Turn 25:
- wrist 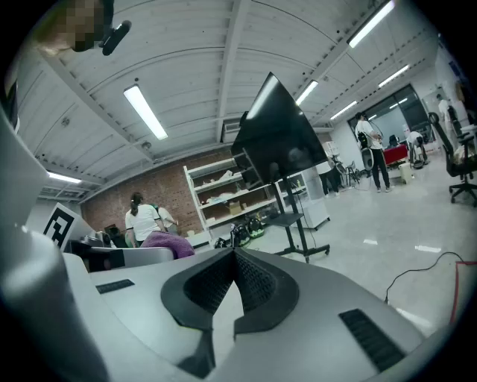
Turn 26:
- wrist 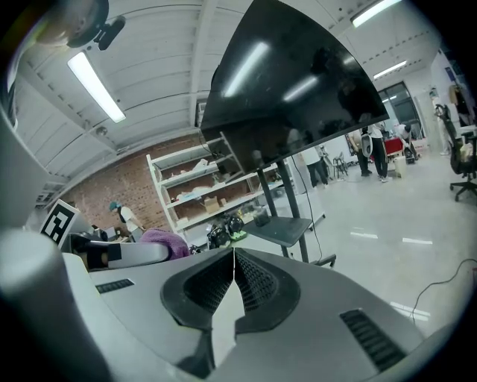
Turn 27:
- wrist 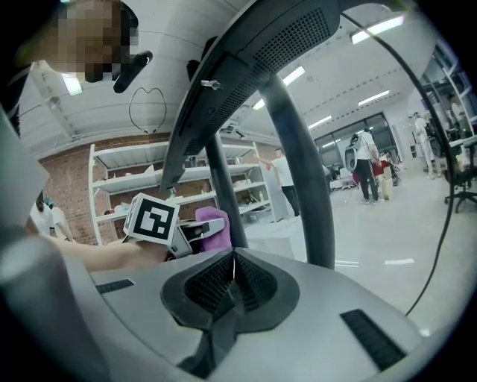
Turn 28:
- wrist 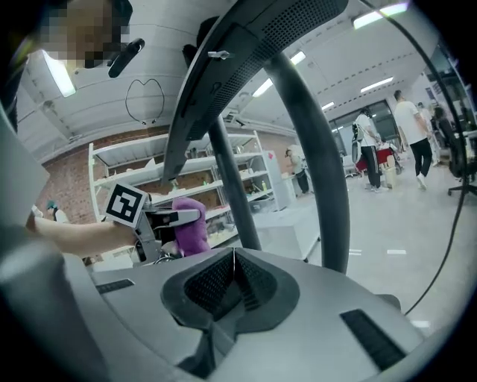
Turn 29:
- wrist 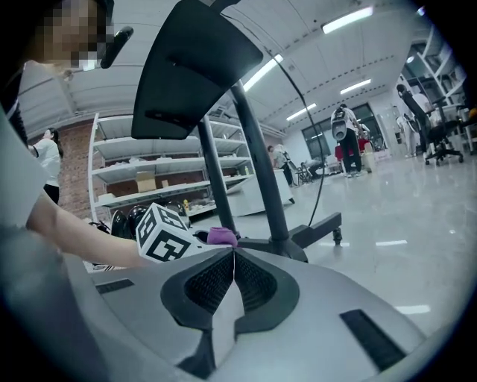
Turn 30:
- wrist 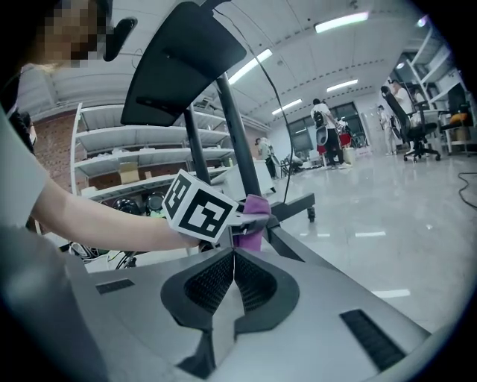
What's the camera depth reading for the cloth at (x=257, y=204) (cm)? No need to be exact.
24 centimetres
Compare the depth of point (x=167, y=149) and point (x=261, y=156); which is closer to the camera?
Point (x=167, y=149)
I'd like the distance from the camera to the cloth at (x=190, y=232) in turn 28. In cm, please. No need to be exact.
24 centimetres
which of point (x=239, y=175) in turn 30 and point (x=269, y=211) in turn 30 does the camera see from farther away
Point (x=239, y=175) in turn 30
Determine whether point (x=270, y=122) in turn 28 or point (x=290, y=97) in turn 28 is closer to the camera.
Point (x=290, y=97) in turn 28
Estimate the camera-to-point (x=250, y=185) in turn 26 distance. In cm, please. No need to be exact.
299 centimetres
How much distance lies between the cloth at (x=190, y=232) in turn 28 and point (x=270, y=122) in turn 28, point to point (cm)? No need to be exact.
495 centimetres
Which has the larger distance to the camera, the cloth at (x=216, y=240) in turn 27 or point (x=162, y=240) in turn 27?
The cloth at (x=216, y=240) in turn 27
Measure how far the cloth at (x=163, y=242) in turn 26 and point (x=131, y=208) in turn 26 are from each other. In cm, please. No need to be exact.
291 centimetres
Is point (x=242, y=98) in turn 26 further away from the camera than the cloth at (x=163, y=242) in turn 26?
Yep
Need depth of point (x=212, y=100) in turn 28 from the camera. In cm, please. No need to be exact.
14 centimetres
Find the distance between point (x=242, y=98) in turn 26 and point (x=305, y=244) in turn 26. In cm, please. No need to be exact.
102 centimetres
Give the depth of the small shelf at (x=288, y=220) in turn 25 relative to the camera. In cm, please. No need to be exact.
96 centimetres
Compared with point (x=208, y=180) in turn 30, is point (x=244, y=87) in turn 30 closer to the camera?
Nope
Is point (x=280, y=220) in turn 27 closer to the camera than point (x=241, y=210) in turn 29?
Nope
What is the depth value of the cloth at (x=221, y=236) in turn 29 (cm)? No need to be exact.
25 centimetres
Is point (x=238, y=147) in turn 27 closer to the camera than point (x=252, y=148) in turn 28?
Yep
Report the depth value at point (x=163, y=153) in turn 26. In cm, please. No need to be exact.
229 centimetres
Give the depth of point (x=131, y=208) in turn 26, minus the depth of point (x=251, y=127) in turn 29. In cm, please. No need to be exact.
169 centimetres
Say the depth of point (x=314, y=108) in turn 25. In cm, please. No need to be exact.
307 centimetres
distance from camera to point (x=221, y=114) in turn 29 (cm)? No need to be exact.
291 centimetres
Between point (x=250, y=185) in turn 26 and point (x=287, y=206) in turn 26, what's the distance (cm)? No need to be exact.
144 centimetres
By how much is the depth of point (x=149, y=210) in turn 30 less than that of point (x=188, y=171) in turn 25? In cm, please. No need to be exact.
123 centimetres
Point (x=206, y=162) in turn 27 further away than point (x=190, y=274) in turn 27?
Yep
